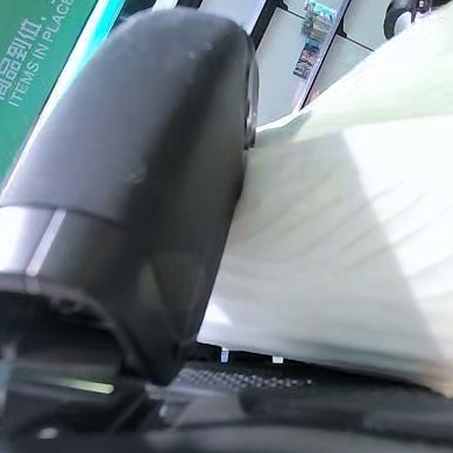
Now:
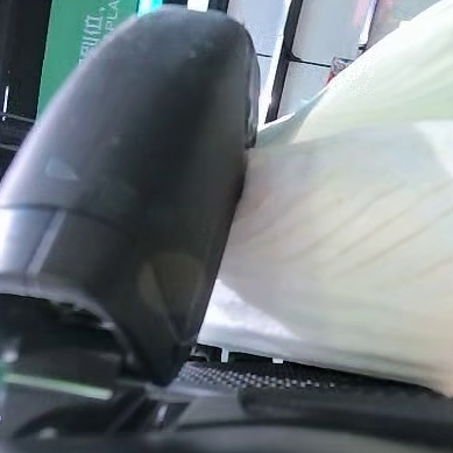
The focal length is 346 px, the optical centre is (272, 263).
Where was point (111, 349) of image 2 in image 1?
on the gripper
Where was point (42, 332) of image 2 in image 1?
on the gripper
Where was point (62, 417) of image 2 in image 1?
on the gripper
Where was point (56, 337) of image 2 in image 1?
on the gripper
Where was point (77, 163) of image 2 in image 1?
moved
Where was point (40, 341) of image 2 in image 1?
on the gripper
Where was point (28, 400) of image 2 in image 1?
on the gripper
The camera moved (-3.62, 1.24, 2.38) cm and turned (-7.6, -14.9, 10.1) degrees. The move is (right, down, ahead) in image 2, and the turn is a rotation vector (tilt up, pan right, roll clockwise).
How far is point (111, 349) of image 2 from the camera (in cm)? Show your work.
In image 1: it moves with the camera, so can't triangulate
Depth by eye ~ 5.4 cm
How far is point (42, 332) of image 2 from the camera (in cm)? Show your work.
In image 1: it moves with the camera, so can't triangulate
Depth by eye ~ 5.6 cm
